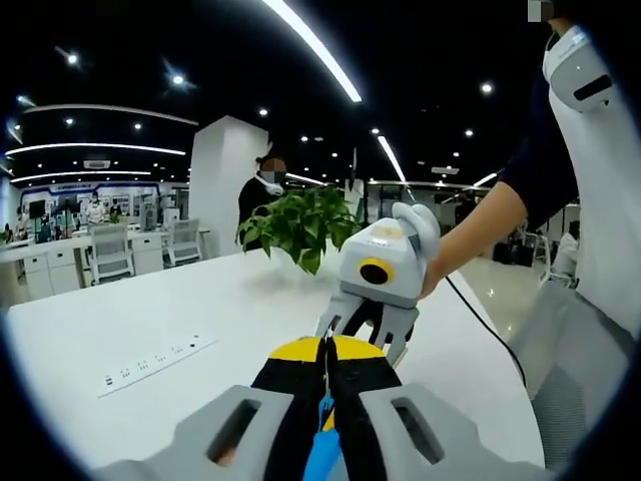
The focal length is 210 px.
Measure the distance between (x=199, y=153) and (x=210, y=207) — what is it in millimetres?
1079

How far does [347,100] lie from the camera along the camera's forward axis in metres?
2.880

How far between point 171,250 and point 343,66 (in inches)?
113.03

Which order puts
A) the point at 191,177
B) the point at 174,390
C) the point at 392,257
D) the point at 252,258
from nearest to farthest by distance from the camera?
1. the point at 392,257
2. the point at 174,390
3. the point at 252,258
4. the point at 191,177

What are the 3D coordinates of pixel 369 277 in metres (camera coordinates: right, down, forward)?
(0.034, 0.028, 0.159)

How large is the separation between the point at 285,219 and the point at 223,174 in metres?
2.734

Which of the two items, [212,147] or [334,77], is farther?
[212,147]

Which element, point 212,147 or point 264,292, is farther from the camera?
point 212,147

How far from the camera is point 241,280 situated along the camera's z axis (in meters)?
0.713

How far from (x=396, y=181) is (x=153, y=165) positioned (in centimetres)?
648.3

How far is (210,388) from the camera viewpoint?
0.711 ft

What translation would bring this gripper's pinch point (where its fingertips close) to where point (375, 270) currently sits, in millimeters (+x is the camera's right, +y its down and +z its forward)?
(33, -37, 36)

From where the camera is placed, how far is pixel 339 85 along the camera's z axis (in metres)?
2.053

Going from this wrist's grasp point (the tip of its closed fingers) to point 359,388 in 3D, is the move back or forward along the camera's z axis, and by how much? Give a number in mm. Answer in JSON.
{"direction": "back", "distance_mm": 57}

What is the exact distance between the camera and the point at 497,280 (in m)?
2.914

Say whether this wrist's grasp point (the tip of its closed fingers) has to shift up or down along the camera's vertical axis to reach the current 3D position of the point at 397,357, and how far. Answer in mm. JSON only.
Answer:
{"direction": "down", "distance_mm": 34}

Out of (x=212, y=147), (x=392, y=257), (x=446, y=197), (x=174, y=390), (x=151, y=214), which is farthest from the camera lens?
(x=446, y=197)

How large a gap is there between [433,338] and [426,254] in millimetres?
319

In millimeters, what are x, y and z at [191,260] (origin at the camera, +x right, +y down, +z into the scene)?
(-1704, 247, 2320)

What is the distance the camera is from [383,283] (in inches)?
6.12

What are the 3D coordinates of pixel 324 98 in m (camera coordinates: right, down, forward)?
(-0.014, -2.265, 2.831)

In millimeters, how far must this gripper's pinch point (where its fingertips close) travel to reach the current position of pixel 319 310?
421

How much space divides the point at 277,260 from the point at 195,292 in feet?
1.711

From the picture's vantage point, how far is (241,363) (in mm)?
290

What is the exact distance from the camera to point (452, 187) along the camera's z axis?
477.1 centimetres

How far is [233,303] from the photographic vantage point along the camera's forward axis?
0.519 m
